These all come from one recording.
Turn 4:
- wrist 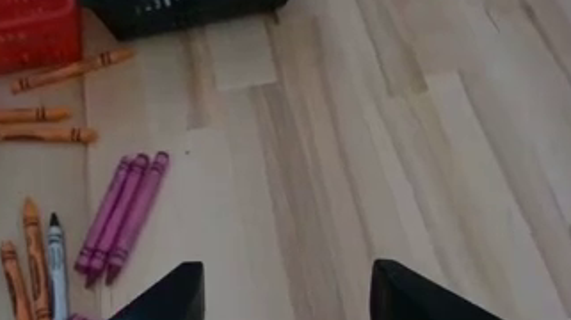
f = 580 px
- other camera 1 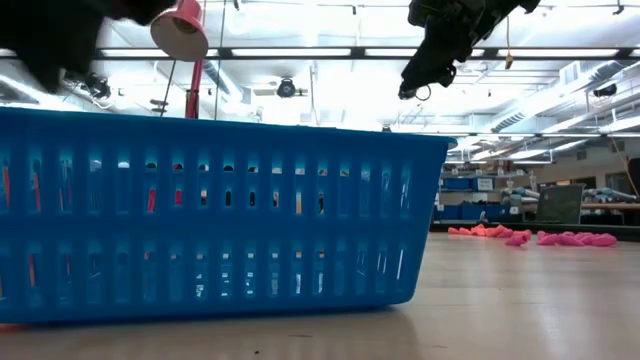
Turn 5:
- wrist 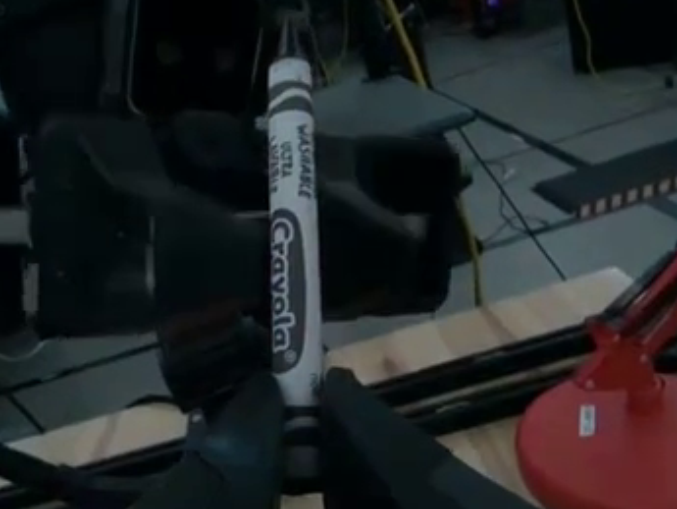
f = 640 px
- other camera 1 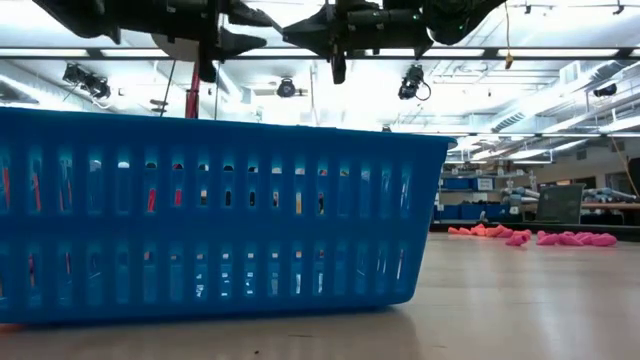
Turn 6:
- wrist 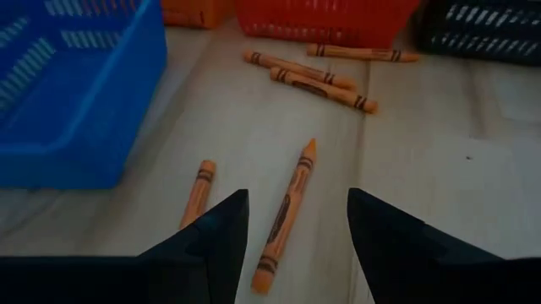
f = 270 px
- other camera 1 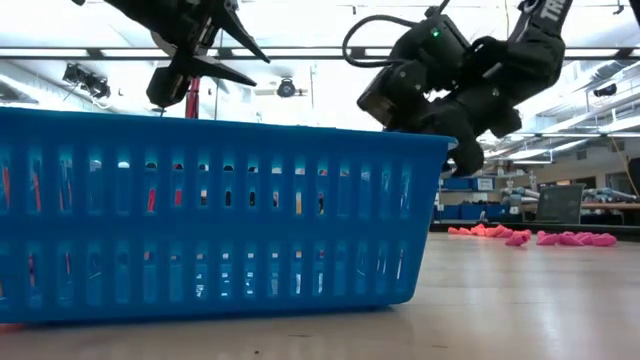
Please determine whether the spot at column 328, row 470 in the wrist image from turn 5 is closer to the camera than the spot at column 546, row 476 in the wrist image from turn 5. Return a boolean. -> true
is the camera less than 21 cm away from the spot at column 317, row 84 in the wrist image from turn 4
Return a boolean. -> false
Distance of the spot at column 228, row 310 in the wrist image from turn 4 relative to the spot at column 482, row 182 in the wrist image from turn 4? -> 17.2 cm
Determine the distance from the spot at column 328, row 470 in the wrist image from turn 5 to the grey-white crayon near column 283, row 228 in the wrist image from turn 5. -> 4.1 cm
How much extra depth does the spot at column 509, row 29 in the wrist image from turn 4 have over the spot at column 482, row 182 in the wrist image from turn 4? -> 6.1 cm
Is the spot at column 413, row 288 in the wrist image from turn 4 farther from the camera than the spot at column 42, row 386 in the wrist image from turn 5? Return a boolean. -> false
